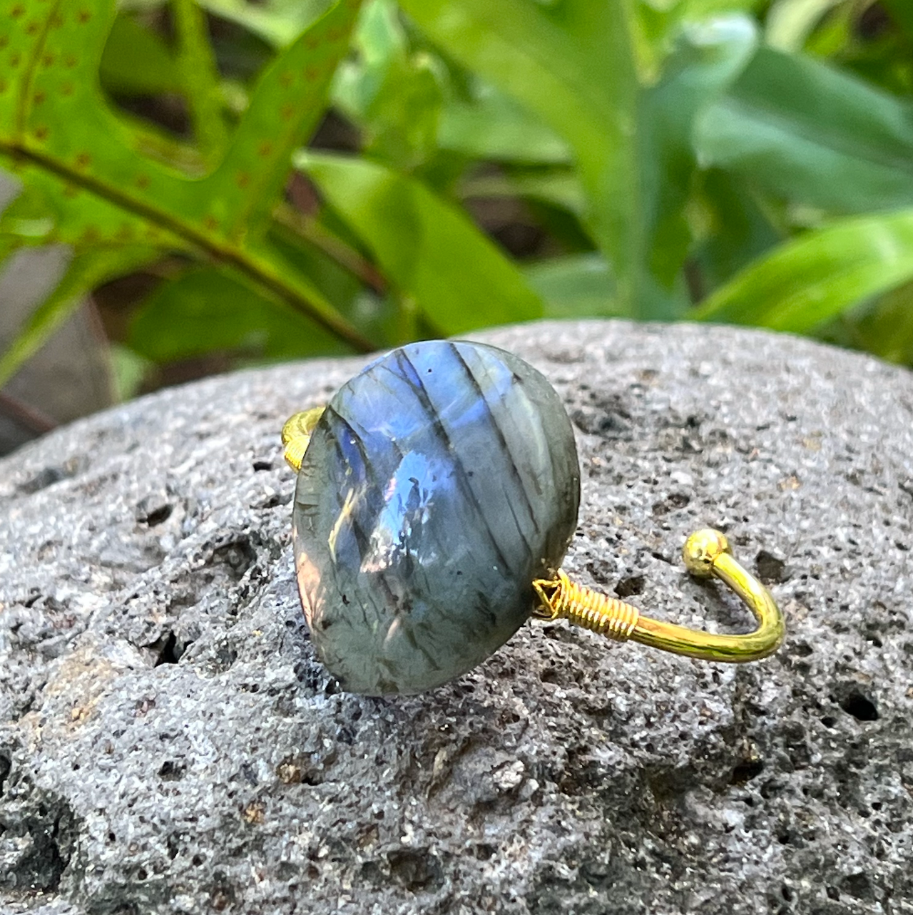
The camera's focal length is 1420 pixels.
Q1. For my lab report, what is the width of the labradorite stone? (in centimetres)
A1. 1.3cm.

Q2. Q: distance between the labradorite stone located at (x=431, y=513) and the coiled gold wire located at (x=585, y=607)? (in centimetres)
A2. 0.9cm.

